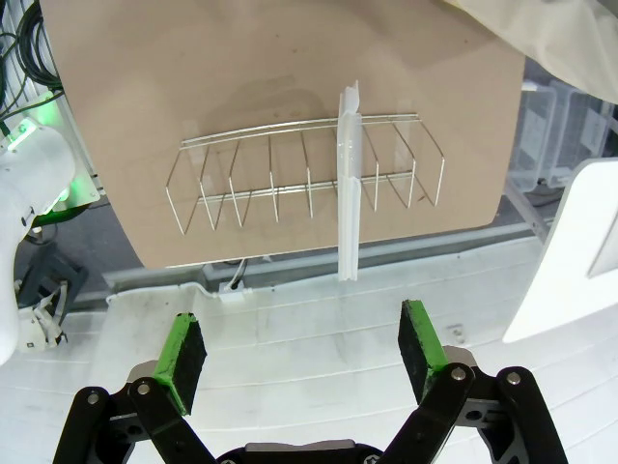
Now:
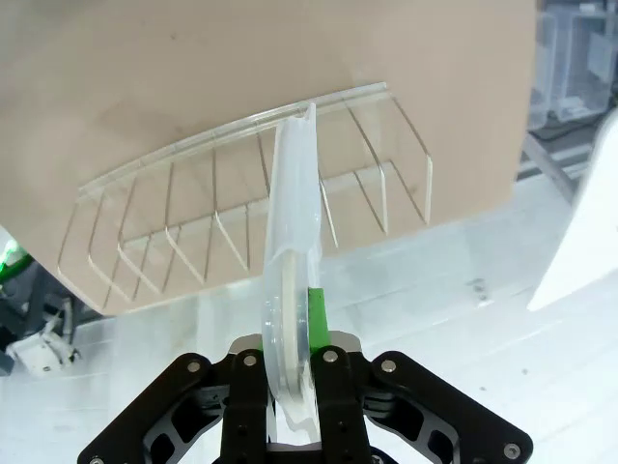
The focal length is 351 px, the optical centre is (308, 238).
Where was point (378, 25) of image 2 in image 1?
[418, 74]
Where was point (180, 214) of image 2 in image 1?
[252, 182]
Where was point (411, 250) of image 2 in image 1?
[399, 291]
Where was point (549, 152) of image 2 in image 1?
[538, 214]
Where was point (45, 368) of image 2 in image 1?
[29, 344]
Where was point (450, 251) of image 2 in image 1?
[435, 296]
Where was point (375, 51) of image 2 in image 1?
[414, 91]
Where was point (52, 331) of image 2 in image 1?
[45, 308]
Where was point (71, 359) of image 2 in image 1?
[58, 340]
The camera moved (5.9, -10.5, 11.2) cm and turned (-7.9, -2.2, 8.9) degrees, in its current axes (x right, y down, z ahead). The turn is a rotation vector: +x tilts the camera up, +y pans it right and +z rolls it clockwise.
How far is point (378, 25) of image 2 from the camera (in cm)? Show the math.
Match in image 1: (418, 74)
Lens distortion: too large to triangulate
Estimated depth: about 23.1 cm
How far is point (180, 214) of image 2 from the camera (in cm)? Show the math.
Match in image 1: (252, 182)
Lens distortion: too large to triangulate
Estimated depth: about 34.1 cm
